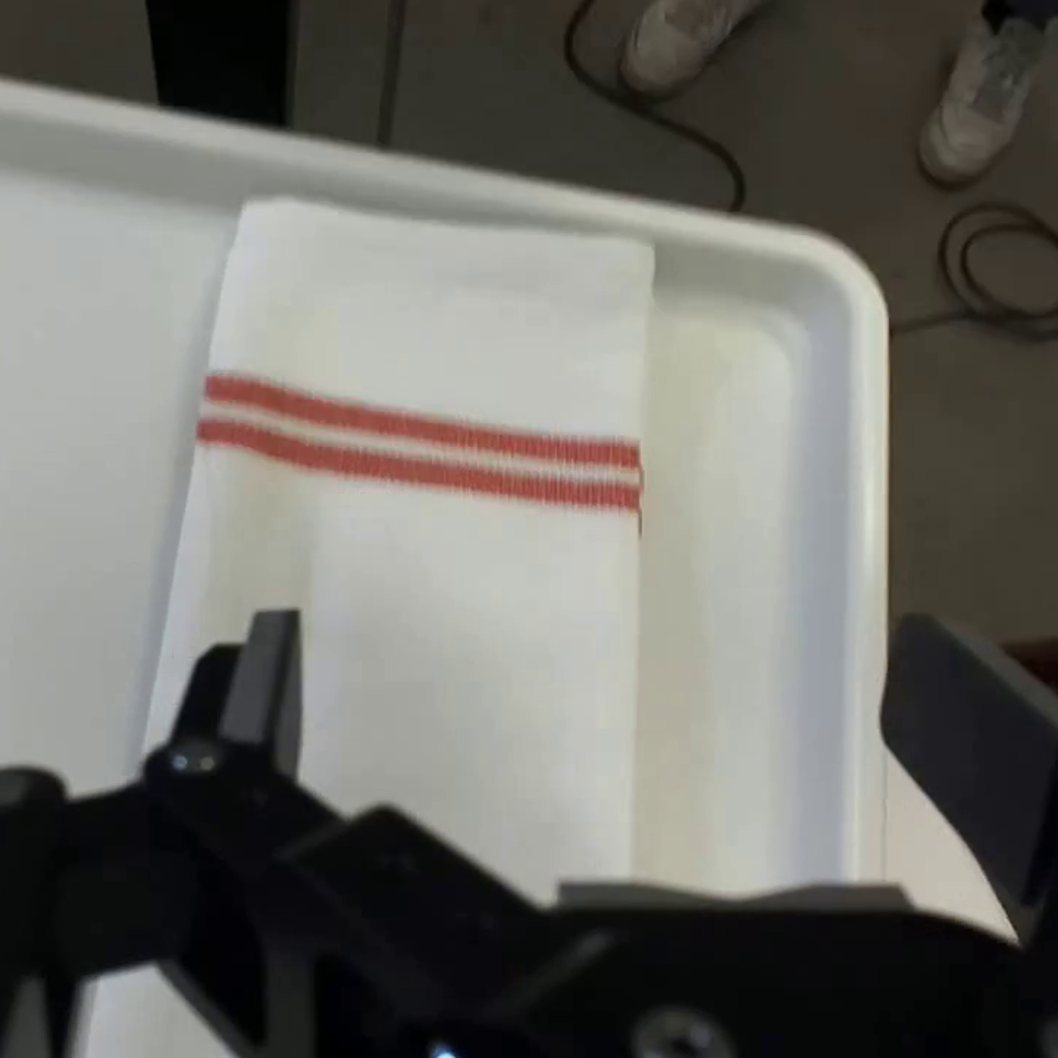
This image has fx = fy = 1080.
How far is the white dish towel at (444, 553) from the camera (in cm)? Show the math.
Actual size ≈ 13.9 cm
Endpoints: (182, 524), (638, 575)
Apparent size = √((638 − 182)² + (575 − 524)²) = 459 px
Depth = focal length × actual size ÷ apparent size = 1080 × 13.9 ÷ 459 = 32.7 cm
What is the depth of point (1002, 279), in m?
1.318
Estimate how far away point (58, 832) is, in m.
0.104
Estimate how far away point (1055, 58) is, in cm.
142.3
